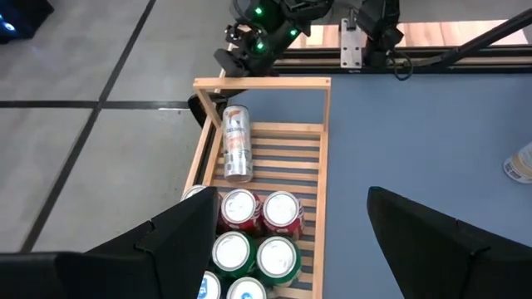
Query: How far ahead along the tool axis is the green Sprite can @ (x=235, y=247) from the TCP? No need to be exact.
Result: 22 cm
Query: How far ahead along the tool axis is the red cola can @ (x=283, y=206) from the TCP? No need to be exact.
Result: 26 cm
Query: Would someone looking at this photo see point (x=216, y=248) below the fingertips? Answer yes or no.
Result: Yes
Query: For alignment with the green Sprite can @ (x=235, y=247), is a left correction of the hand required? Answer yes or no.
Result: Yes
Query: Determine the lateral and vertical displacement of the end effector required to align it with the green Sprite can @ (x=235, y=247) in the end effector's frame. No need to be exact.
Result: Left 6 cm, down 20 cm
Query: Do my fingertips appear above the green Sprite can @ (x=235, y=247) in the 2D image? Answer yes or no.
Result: Yes
